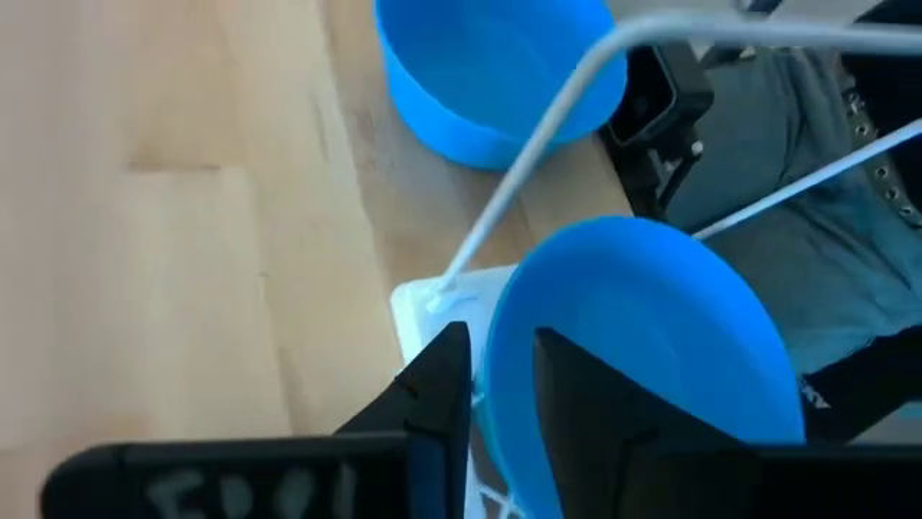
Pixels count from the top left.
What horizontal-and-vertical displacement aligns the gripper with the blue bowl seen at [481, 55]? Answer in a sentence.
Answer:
Correction is 0.2 centimetres left and 7.6 centimetres up.
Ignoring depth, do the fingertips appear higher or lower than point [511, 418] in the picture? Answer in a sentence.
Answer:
In the picture, the fingertips appear higher than point [511, 418].
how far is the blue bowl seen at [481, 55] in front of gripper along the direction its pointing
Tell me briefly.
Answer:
Around 18.2 centimetres forward.
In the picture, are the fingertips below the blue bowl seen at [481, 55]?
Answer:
Yes.
